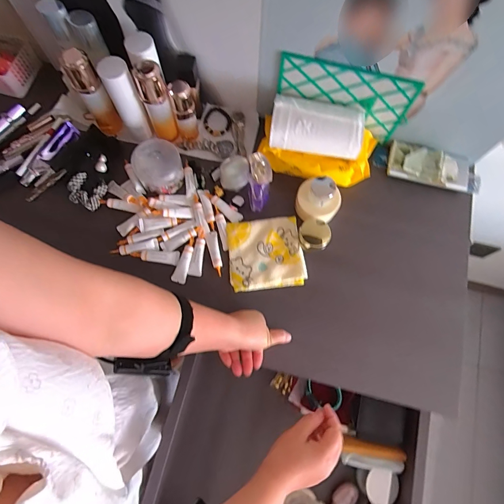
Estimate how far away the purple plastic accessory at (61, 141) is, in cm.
63.9
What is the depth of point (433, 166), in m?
0.616
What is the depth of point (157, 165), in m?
0.570
